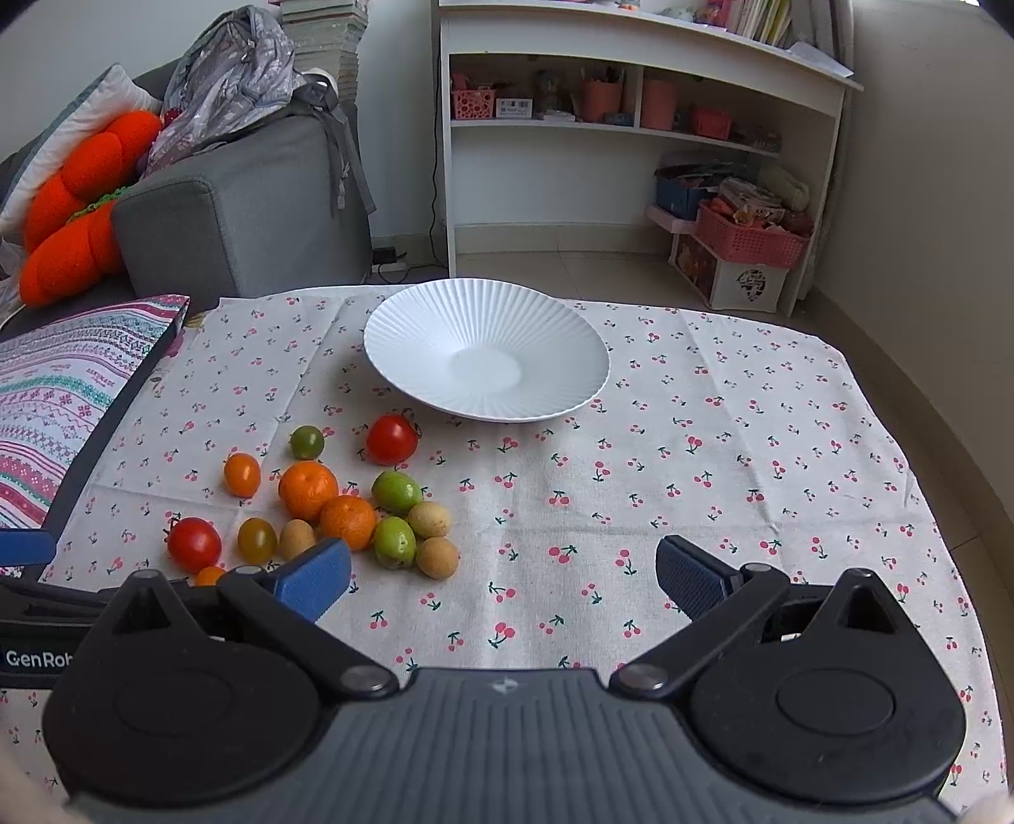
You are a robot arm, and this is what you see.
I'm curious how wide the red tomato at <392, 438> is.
38 millimeters

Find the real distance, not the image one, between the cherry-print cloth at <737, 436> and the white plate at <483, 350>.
241 millimeters

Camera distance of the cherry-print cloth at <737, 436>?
364 millimeters

